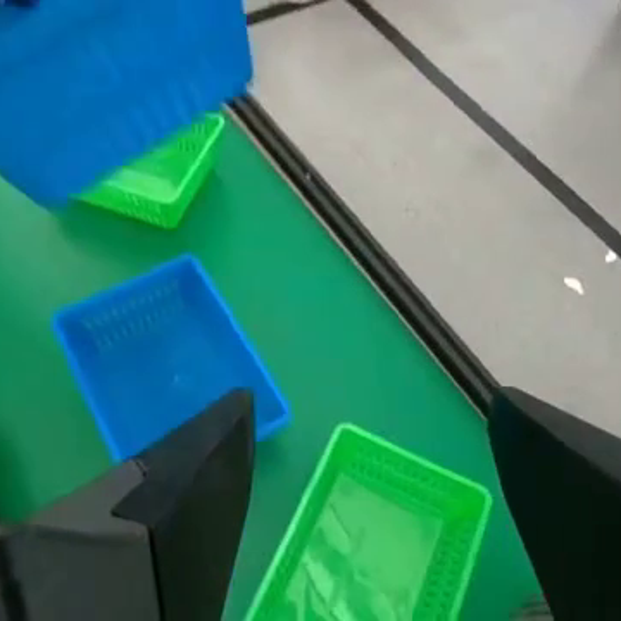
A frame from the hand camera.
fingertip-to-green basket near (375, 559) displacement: right by 2.9 centimeters, down by 24.2 centimeters and forward by 20.9 centimeters
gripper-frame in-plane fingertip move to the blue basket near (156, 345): left by 14.0 centimeters and down by 12.4 centimeters
